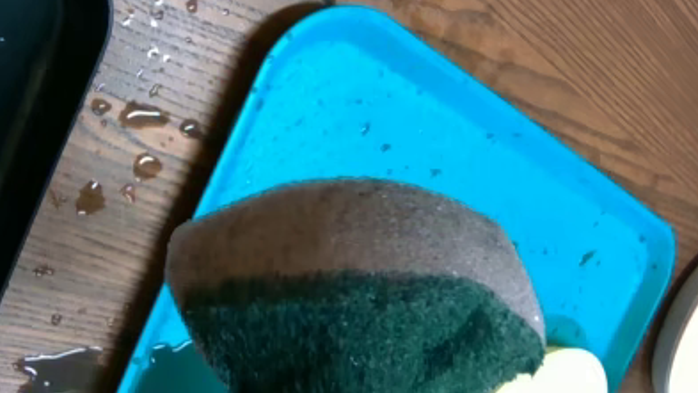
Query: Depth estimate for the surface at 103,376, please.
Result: 24.1 cm
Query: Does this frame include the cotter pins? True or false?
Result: False
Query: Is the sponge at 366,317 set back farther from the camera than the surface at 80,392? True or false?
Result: False
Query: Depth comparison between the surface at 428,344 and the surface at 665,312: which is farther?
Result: The surface at 665,312
